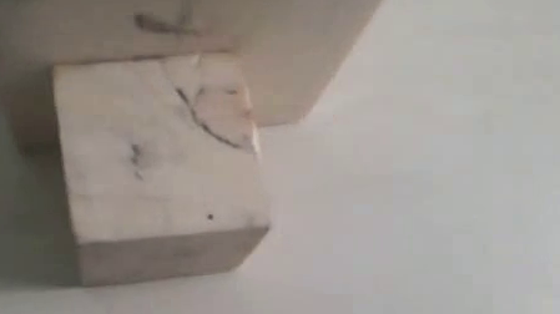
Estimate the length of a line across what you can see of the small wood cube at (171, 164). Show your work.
Physical size ≈ 3.8 cm
Endpoints: (66, 178), (258, 153)
Size in the image = √((258 - 66)² + (178 - 153)²) = 194 px
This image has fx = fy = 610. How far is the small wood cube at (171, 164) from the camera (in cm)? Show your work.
Distance = focal length · physical size / size in the image = 610 · 3.8 / 194 = 11.9 cm
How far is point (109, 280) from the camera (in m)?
0.146
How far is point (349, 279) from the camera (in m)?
0.160
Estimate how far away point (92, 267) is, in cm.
13.2
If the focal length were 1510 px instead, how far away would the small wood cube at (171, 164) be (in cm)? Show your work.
Distance = focal length · physical size / size in the image = 1510 · 3.8 / 194 = 29.6 cm
